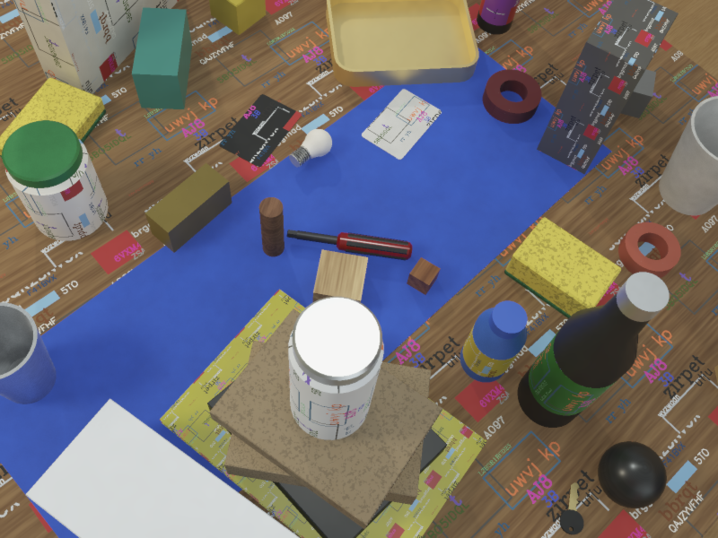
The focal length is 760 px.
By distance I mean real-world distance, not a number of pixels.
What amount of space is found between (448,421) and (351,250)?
0.640 ft

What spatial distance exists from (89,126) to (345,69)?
0.285 m

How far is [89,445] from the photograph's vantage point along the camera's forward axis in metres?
0.592

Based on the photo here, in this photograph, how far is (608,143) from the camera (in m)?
0.868

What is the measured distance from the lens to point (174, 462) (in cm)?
59.1

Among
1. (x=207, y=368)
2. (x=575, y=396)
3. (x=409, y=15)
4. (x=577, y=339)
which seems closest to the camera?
(x=577, y=339)

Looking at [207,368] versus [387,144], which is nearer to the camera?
[207,368]

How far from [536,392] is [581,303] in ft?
0.361

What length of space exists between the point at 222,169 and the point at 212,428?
0.285m

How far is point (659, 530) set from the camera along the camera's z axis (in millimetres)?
674

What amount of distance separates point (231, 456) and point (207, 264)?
0.733 feet

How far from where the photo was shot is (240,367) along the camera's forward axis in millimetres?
704

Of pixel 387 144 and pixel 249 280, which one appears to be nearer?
pixel 249 280

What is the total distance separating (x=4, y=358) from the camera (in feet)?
2.243

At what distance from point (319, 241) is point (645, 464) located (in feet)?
1.191

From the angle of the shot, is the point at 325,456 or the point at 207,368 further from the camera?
the point at 207,368

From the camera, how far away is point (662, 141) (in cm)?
87.6

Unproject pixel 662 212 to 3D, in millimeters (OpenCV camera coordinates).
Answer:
(330, -61, 830)

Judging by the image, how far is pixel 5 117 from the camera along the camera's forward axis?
0.827 meters

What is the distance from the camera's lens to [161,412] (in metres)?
0.690

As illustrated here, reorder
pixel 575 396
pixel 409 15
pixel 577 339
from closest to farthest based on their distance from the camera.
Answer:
1. pixel 577 339
2. pixel 575 396
3. pixel 409 15

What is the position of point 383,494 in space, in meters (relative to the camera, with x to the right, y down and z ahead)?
(0.019, 0.172, 0.582)

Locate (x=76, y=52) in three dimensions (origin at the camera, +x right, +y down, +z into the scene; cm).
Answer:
(-29.2, -22.4, 78.9)
